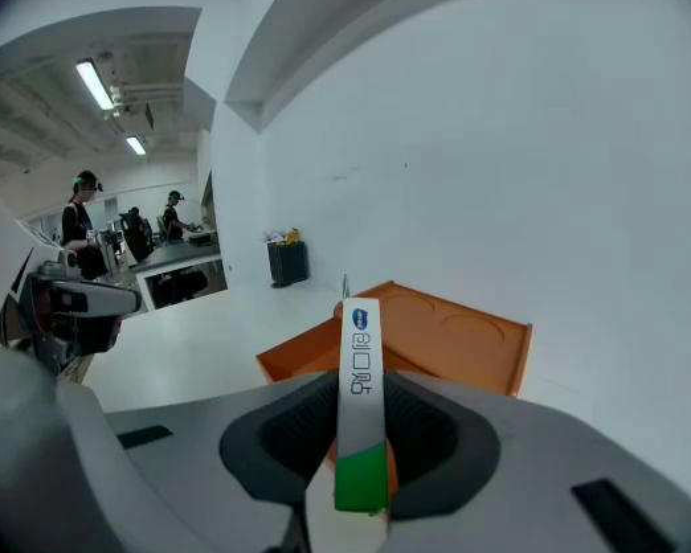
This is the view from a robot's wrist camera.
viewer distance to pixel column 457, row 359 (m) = 0.191
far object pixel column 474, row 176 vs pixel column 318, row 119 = pixel column 318, row 119
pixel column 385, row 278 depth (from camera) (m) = 0.402
